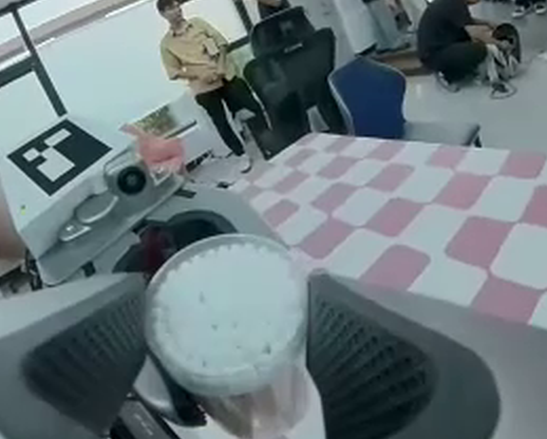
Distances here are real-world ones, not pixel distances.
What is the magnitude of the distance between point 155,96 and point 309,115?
2.441 meters

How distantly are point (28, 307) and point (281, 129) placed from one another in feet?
5.513

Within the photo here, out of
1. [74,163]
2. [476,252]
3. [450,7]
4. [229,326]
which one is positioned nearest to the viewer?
[229,326]

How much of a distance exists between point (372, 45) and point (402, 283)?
3.947 meters

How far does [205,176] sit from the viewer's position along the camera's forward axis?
3.185m

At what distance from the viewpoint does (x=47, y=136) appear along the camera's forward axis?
176 mm

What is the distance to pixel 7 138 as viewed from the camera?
2.588 m

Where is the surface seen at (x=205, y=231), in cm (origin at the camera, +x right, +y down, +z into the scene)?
(-4.0, 0.8, 19.0)

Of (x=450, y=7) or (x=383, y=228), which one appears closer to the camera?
(x=383, y=228)

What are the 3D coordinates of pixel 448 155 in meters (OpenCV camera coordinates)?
(0.326, -0.103, 0.555)

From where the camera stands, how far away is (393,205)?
20.57 inches

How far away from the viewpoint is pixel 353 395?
10.5cm

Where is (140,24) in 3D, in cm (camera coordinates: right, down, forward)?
(-148.9, -214.3, 289.9)

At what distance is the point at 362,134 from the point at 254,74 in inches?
23.14

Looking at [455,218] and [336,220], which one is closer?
[455,218]

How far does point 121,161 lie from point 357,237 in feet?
1.316

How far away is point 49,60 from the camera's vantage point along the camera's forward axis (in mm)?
2532

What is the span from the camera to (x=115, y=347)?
9.9 centimetres

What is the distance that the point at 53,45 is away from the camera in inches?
98.20

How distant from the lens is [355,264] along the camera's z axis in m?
0.462

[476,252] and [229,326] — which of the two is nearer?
[229,326]

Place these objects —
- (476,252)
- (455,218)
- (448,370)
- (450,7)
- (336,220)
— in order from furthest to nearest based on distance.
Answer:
1. (450,7)
2. (336,220)
3. (455,218)
4. (476,252)
5. (448,370)

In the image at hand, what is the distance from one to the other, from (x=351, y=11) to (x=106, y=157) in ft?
13.229
